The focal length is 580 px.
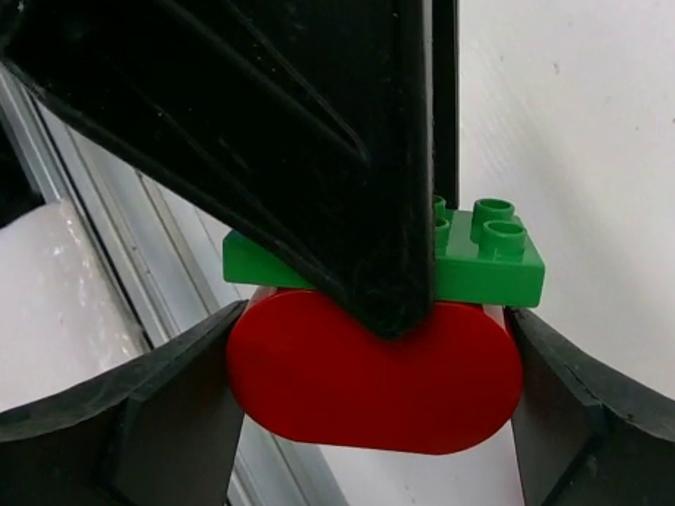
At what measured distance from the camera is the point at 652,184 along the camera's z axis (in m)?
0.32

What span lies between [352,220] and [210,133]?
27 mm

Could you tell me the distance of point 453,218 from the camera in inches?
5.16

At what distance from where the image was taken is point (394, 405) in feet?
0.40

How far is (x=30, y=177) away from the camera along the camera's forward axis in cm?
38.2

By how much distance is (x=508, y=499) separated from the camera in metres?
0.31

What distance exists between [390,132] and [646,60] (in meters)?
0.31

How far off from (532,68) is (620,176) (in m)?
0.09

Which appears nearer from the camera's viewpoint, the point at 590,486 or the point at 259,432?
the point at 590,486

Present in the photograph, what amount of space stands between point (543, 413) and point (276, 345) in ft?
0.18

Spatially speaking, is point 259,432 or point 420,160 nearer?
point 420,160

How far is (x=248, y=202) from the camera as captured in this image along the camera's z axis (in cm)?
10.0

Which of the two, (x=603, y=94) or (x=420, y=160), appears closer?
(x=420, y=160)

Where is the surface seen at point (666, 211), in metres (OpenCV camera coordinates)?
(0.191, -0.024, 0.313)

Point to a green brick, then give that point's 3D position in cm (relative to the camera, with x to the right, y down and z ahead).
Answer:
(497,262), at (3.1, 0.2, 10.9)

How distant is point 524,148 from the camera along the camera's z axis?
13.19 inches

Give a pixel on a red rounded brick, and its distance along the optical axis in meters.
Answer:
[375, 379], 0.119 meters

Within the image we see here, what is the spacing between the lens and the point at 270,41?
89 millimetres

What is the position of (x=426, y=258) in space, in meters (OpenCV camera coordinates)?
(0.016, 0.001, 0.102)
